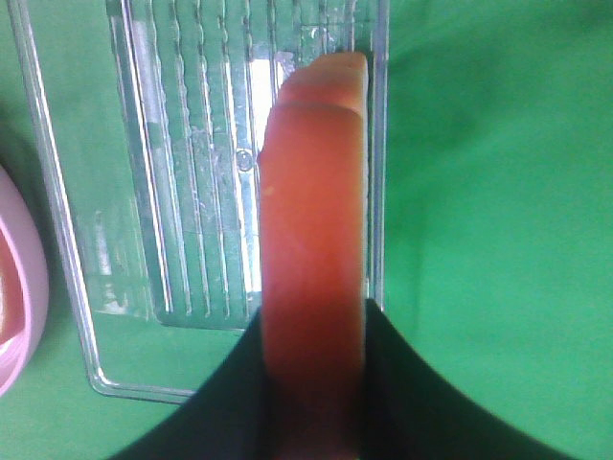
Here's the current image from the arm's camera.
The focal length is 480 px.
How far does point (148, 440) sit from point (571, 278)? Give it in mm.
Around 214 mm, point to point.
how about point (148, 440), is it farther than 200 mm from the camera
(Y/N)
N
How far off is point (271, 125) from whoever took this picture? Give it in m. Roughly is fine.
Approximately 0.08 m.
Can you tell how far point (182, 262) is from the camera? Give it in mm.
Roughly 261 mm from the viewpoint.
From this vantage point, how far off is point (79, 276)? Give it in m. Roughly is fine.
Point (79, 276) sits about 0.28 m away.
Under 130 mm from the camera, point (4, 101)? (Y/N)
N
